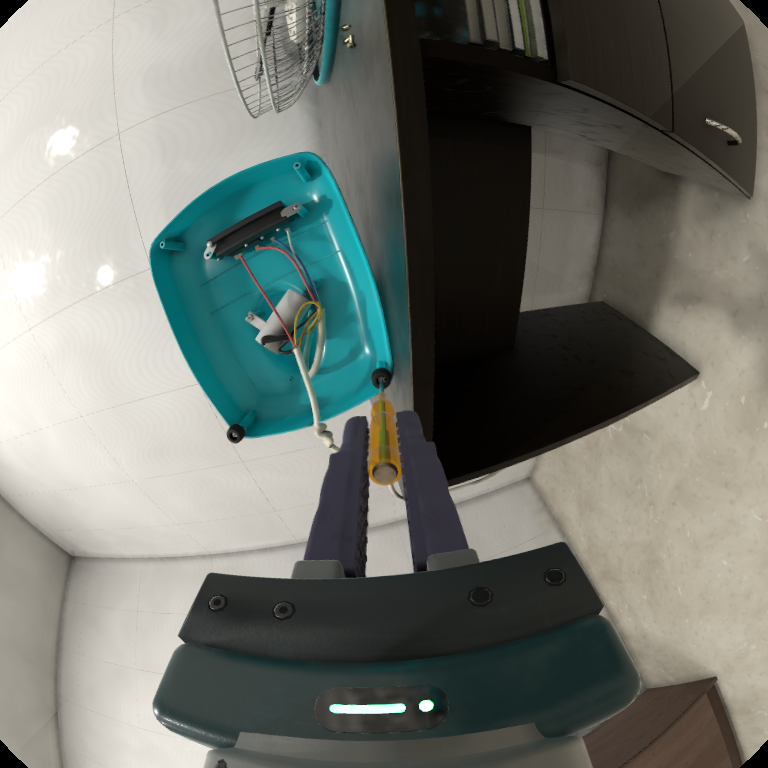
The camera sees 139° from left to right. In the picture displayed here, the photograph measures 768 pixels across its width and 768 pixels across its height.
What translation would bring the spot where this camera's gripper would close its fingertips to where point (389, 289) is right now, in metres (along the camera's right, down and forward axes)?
(0.005, -0.095, 0.067)

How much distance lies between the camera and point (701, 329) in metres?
0.457

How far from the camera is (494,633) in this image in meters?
0.038

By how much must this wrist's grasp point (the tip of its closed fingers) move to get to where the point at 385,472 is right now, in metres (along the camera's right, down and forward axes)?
(0.001, 0.013, -0.039)

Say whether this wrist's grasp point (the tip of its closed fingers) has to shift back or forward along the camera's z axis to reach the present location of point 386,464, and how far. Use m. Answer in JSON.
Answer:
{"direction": "back", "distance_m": 0.040}

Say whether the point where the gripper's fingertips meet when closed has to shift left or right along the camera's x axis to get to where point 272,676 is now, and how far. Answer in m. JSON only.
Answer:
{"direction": "left", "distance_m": 0.017}

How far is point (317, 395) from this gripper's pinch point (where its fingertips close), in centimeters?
16.9

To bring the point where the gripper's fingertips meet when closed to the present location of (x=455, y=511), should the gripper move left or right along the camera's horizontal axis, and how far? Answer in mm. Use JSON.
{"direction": "right", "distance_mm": 21}

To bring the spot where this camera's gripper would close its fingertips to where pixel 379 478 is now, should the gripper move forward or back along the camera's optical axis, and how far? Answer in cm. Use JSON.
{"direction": "back", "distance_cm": 3.8}

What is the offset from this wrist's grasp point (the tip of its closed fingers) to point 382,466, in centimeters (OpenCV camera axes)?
(0.0, 1.1, -4.0)

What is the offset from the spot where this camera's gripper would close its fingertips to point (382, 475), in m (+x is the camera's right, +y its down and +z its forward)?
(0.000, 0.015, -0.039)

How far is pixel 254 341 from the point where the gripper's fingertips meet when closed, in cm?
21.0

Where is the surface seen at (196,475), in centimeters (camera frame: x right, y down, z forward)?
(-60.1, 29.4, 86.1)

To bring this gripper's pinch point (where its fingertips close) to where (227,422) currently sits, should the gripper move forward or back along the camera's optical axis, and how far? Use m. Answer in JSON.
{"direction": "forward", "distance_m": 0.119}

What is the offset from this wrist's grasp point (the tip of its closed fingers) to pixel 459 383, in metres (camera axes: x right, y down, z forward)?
(0.129, -0.024, 0.362)

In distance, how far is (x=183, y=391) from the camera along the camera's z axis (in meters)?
0.681

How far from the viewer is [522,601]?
4.3 cm
